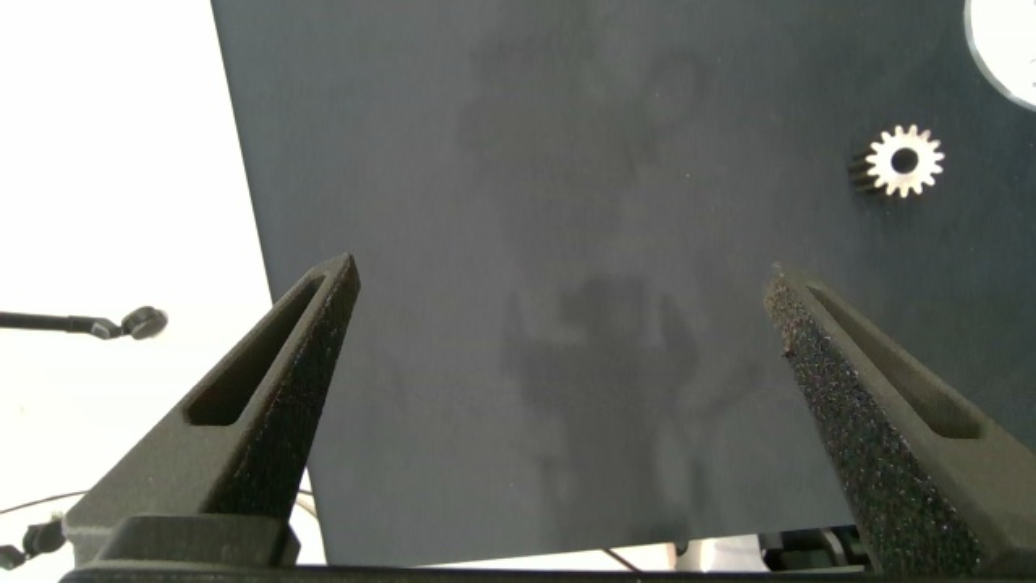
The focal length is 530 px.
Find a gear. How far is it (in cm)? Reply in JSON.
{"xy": [904, 159], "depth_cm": 31.7}
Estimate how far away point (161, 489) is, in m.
0.07
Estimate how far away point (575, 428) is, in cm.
37.6
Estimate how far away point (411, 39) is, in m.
0.37
